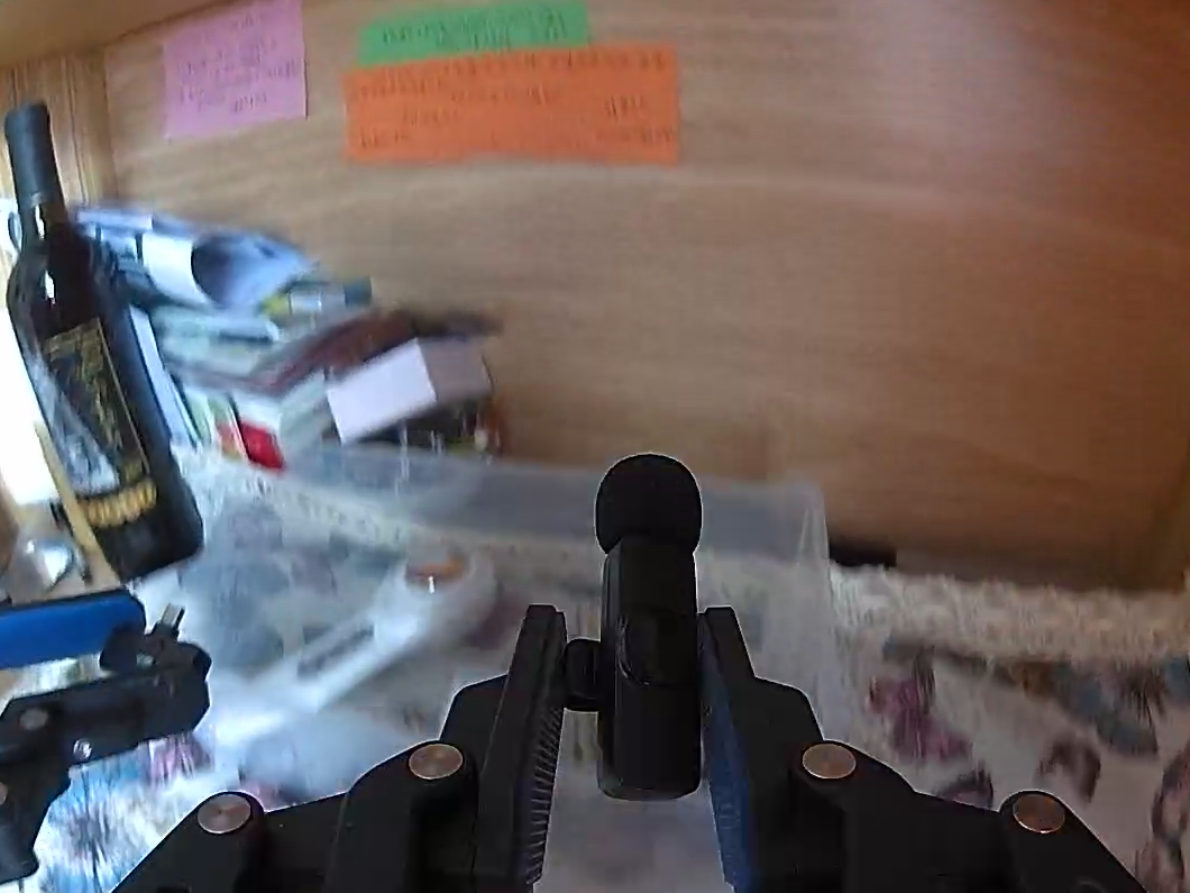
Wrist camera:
[request] will need to grip the black wireless microphone, how wide is it
Report lengths in mm. Return JSON.
[reply] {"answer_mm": 16}
